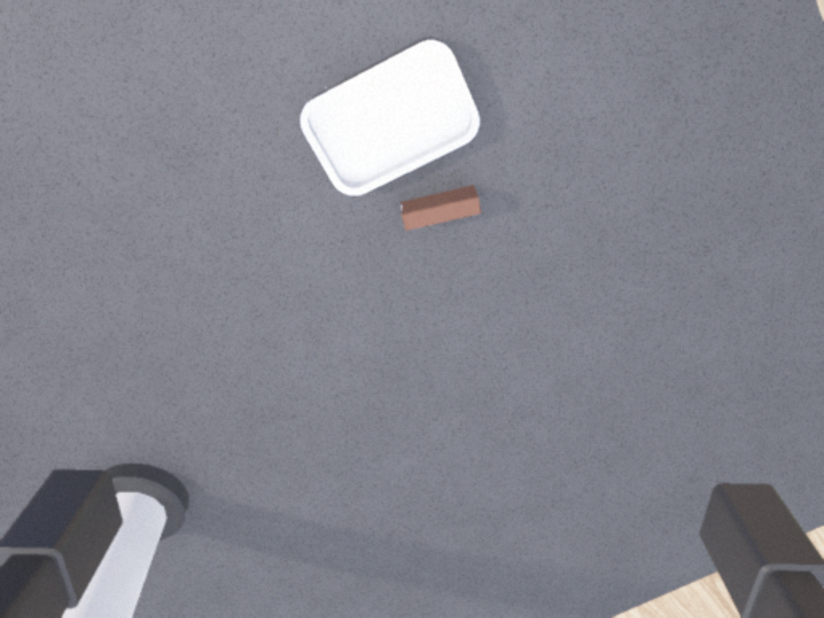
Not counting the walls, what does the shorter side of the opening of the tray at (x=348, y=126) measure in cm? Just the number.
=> 6.2
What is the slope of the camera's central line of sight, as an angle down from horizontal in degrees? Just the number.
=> 59
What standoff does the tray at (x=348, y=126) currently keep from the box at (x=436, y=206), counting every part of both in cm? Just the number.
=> 2.3
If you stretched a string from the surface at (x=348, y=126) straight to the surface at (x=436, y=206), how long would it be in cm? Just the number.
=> 8.1
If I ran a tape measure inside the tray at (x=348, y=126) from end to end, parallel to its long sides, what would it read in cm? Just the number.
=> 9.9
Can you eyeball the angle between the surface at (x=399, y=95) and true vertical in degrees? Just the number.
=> 90
